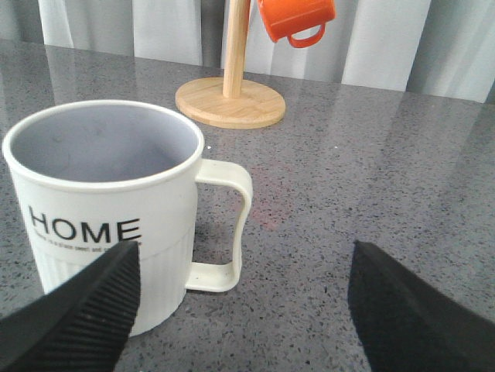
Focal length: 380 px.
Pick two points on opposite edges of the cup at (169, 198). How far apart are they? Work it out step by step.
Actual size ≈ 9.9 cm
Endpoints: (29, 240), (248, 175)
Size in pixels = √((248 − 29)² + (240 − 175)²) = 228 px
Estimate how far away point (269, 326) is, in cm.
20.6
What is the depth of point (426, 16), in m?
0.500
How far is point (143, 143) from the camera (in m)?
0.211
